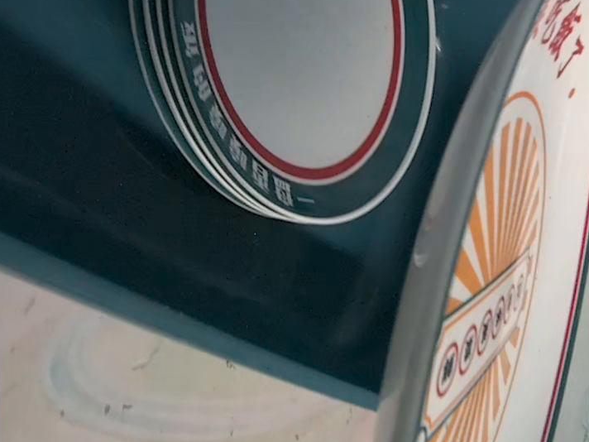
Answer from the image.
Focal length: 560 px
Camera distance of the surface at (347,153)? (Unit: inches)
11.1 inches.

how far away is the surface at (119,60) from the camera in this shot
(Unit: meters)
0.232 meters.

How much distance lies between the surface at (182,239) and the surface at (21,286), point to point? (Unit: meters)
0.065 meters.

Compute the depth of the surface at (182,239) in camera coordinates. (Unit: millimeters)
263 millimeters.

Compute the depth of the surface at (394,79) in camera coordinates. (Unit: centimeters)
30.4 centimeters.

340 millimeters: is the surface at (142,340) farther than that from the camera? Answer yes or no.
No.

